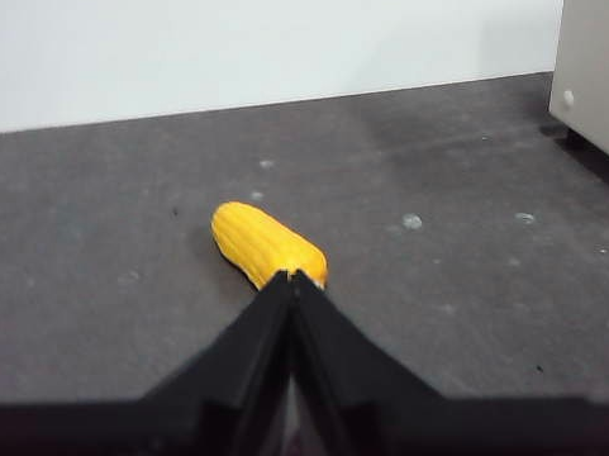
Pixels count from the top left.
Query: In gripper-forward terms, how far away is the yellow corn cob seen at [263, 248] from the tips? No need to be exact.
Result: 10 in
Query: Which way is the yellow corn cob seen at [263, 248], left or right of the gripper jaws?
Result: left
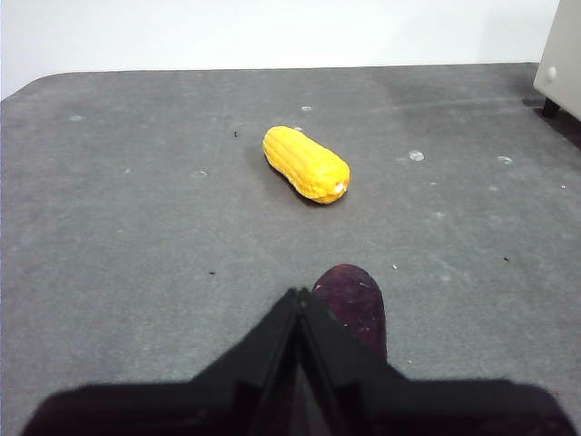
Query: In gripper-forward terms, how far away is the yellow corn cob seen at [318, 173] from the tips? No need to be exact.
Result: 9 in
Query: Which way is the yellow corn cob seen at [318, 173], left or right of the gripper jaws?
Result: right
